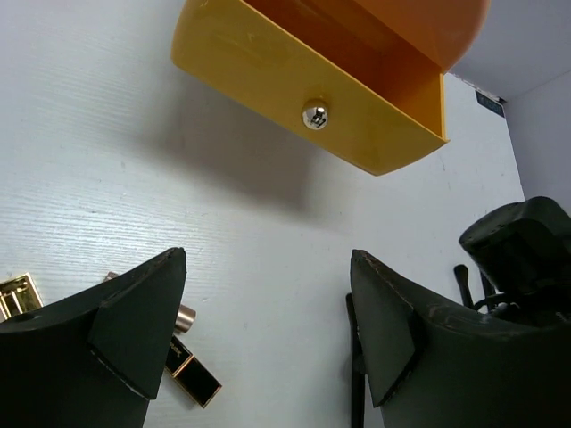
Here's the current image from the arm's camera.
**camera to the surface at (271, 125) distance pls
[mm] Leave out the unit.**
424

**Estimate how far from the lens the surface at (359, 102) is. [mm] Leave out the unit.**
258

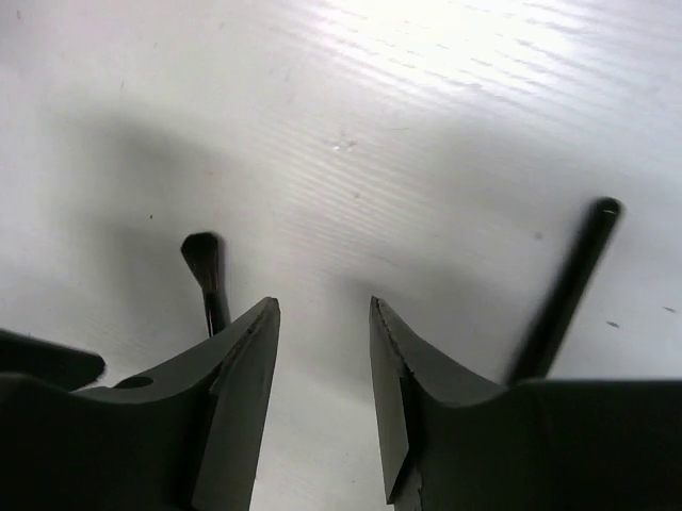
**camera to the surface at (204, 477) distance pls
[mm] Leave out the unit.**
70

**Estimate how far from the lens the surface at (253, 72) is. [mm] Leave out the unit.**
190

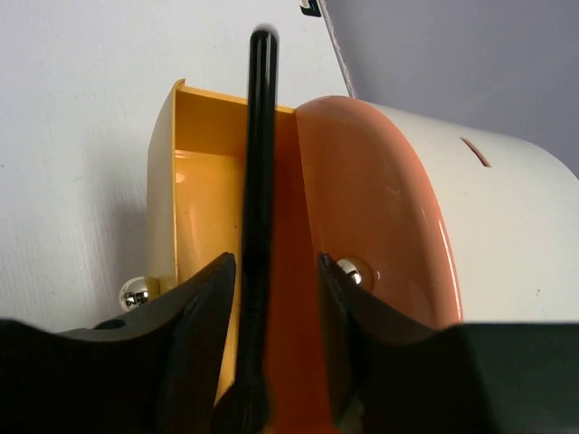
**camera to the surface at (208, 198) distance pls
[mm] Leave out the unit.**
248

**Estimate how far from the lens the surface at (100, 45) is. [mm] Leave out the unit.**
349

